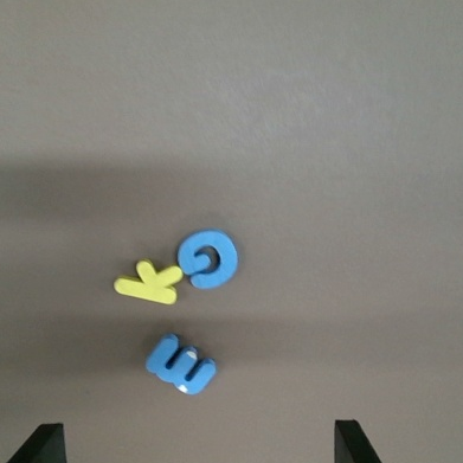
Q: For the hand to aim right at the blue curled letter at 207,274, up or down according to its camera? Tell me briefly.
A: Shift up, then it points at the blue curled letter at 207,274.
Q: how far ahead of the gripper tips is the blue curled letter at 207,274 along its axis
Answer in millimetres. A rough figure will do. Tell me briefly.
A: The blue curled letter at 207,274: 95 millimetres.
